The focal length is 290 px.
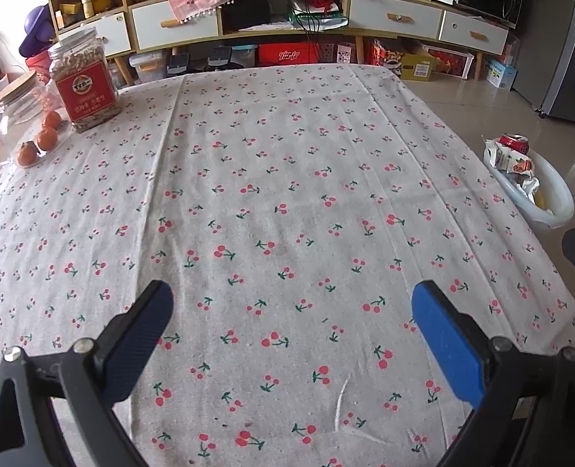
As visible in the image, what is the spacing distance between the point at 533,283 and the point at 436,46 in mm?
1410

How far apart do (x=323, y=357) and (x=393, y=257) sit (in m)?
0.103

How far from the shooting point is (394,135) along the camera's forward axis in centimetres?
33.5

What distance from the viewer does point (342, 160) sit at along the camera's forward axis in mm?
307

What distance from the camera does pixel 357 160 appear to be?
0.306 metres

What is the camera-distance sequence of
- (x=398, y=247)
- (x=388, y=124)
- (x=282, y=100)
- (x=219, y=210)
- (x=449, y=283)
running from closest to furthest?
(x=449, y=283) < (x=398, y=247) < (x=219, y=210) < (x=388, y=124) < (x=282, y=100)

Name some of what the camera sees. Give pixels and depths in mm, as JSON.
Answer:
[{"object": "tall nut jar", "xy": [85, 81], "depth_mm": 298}, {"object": "cherry-print tablecloth", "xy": [280, 199], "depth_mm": 274}]

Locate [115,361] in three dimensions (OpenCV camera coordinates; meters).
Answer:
(-0.049, 0.038, 0.067)

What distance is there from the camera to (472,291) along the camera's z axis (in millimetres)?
209

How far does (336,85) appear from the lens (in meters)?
0.410

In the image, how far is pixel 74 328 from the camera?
0.186m

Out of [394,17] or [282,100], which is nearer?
[282,100]

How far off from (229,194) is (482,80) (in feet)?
5.763

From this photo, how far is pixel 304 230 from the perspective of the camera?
25.3 centimetres

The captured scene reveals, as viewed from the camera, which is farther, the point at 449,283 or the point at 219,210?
the point at 219,210

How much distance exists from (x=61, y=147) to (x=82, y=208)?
0.559 feet

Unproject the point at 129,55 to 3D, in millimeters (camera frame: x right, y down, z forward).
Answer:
(-705, -758, 960)

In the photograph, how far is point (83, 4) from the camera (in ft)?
2.333
